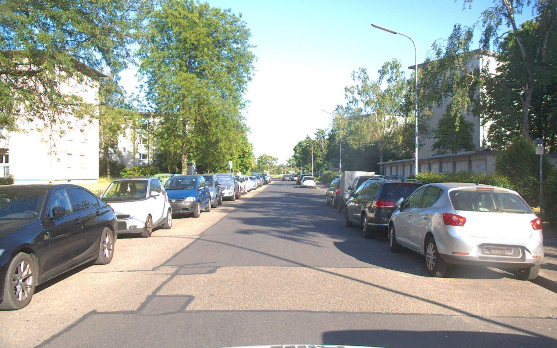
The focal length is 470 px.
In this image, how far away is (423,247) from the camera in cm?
826

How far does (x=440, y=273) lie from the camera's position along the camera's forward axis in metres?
7.26

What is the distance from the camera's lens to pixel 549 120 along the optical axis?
3638 cm

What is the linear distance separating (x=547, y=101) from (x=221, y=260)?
38012 millimetres

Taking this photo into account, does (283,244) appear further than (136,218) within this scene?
No

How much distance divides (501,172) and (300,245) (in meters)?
10.1

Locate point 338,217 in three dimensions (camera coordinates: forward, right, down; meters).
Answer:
(17.46, 2.08, 1.64)

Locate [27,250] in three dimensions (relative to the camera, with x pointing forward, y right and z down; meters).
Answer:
(5.88, -3.21, 0.95)

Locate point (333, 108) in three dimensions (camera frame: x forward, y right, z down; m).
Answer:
(61.71, 6.69, -7.91)

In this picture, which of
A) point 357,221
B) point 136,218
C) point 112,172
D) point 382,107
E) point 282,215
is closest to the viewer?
point 136,218

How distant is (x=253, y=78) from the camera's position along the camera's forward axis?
59.6 meters

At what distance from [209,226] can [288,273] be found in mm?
7193

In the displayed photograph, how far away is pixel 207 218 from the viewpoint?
16.9 m

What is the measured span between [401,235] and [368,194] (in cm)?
314

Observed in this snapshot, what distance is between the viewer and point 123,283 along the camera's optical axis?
6.90 metres

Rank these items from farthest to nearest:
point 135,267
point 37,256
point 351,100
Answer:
point 351,100 > point 135,267 > point 37,256

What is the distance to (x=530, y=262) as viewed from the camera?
6.85 meters

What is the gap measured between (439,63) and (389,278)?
55.0 feet

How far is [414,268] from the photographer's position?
792 cm

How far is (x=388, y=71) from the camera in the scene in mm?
58954

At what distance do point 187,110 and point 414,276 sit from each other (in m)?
47.2

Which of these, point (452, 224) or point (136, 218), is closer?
point (452, 224)

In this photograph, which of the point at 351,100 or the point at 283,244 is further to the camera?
the point at 351,100
